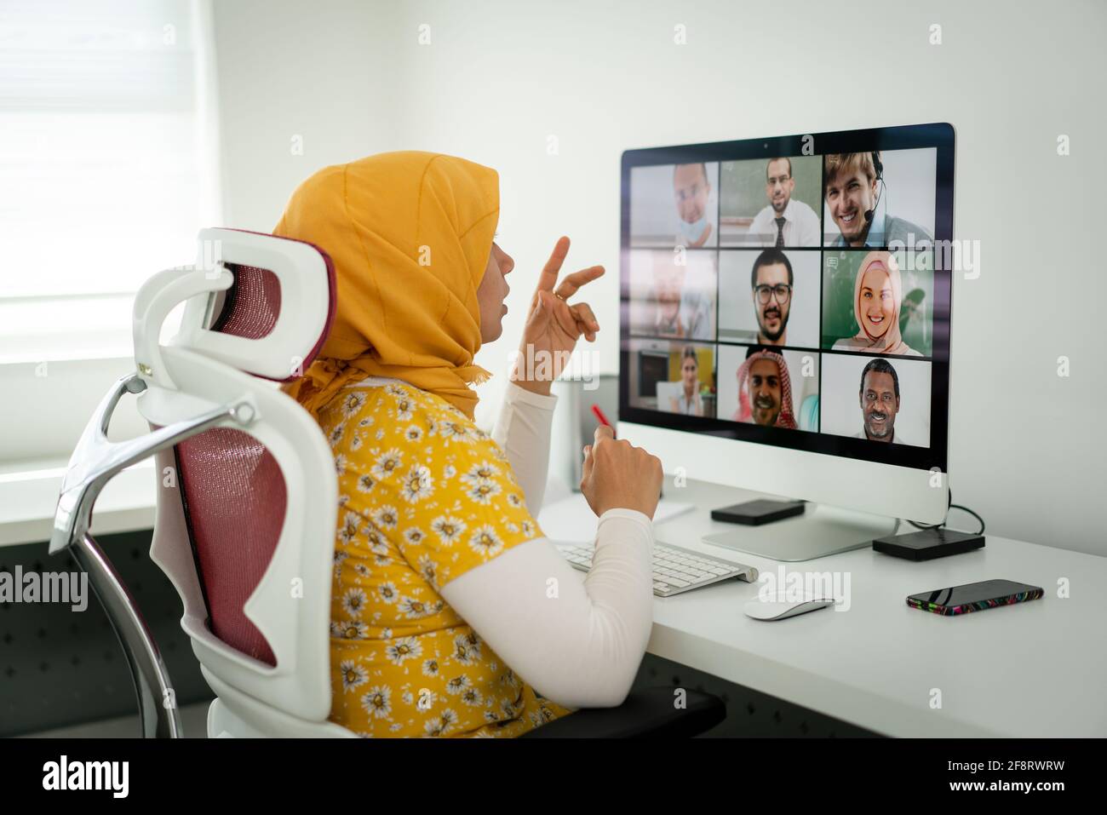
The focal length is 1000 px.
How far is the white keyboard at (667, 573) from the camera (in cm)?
127.2
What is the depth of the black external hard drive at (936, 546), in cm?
134.5
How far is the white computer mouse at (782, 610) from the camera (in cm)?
112.4
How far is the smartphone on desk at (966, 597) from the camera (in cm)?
114.3
